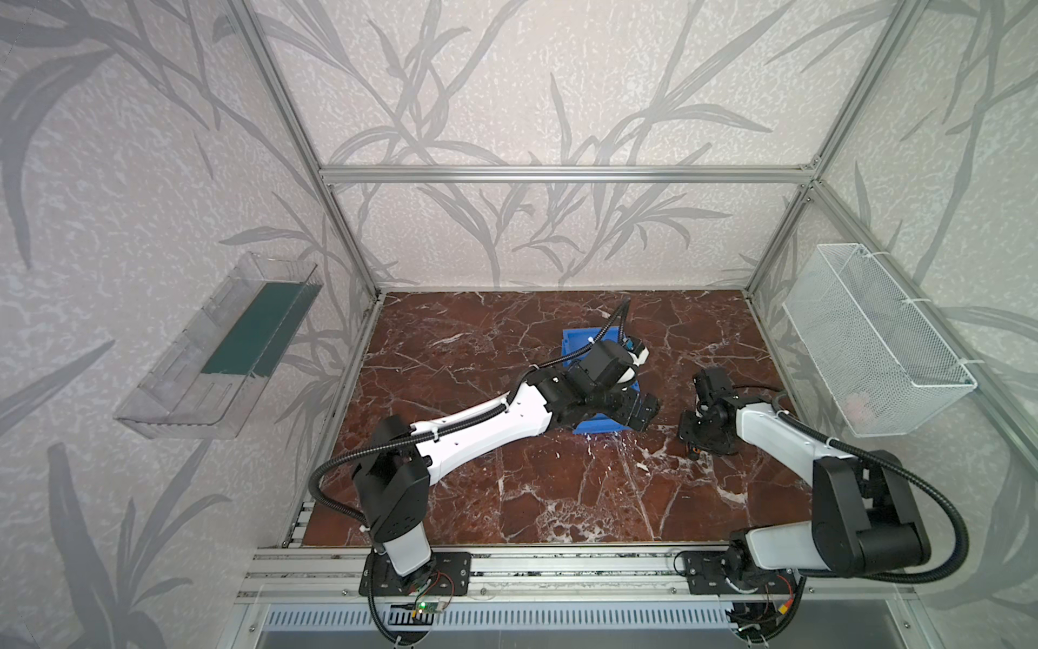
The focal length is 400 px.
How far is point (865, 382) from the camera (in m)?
0.81
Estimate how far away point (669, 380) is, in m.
1.03
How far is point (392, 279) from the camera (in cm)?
124.6
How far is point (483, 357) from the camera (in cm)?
108.5
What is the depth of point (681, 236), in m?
1.14
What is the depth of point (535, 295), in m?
1.23
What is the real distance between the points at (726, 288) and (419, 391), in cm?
98.0
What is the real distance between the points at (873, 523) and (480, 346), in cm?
87.2
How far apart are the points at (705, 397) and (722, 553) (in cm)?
27.4
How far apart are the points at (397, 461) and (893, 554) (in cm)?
57.3
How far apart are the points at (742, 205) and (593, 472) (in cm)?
79.2
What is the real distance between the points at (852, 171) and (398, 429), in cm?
105.6
